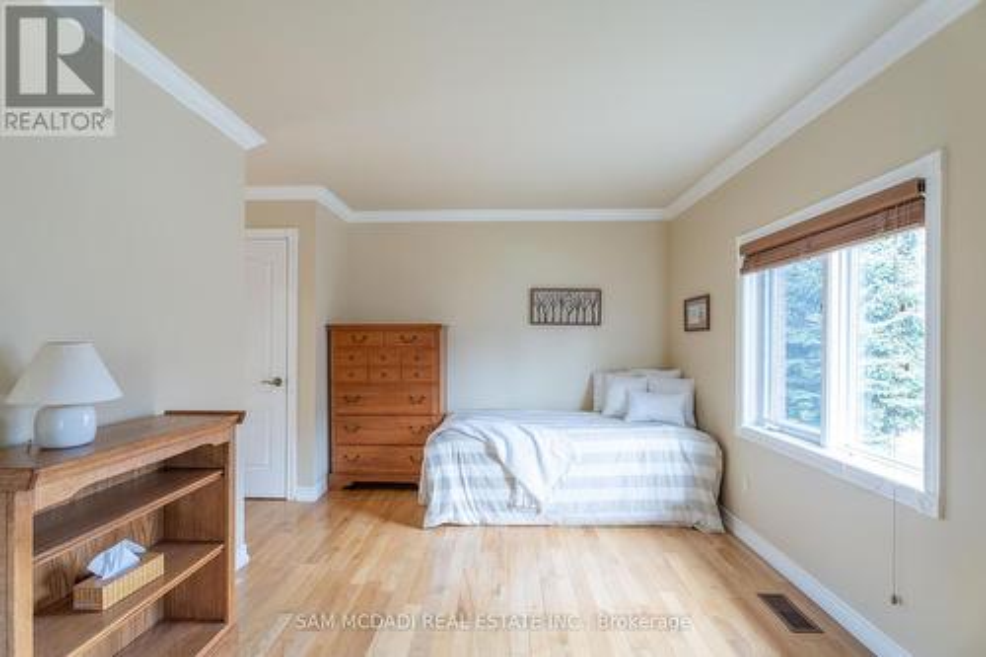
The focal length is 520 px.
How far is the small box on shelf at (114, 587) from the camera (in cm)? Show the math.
Endpoints: (71, 604), (165, 565)
True size ≈ 33.1 cm
Size in the image = sqrt((165 - 71)^2 + (604 - 565)^2) = 102 px
Depth = focal length * true size / size in the image = 520 * 33.1 / 102 = 168.7 cm
